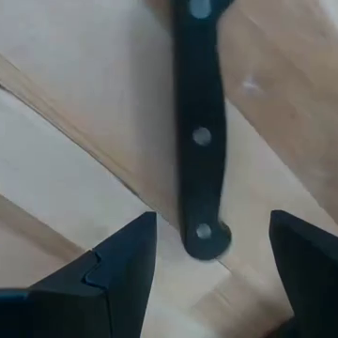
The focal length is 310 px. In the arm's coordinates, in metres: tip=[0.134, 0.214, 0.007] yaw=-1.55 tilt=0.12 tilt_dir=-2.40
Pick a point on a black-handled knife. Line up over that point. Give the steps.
Black-handled knife: pixel (200, 141)
Going straight down, the gripper lands at: (213, 197)
Offset right in the image: about -0.006 m
Offset up in the image: about 0.024 m
Image right, in the arm's axes = (cos(yaw), sin(yaw)) = (cos(-1.55), sin(-1.55)) = (0.021, -1.000)
Image up, in the arm's axes = (-sin(yaw), cos(yaw)) = (1.000, 0.021)
Move = offset right * image right + offset up * image up = -0.006 * (0.021, -1.000) + 0.024 * (1.000, 0.021) = (0.024, 0.007) m
New position = tip + move = (0.134, 0.214) + (0.024, 0.007) = (0.158, 0.221) m
Length of the move = sqrt(0.024^2 + 0.007^2) = 0.025 m
Already lined up (within 0.02 m)? 0.025 >= 0.02, so no
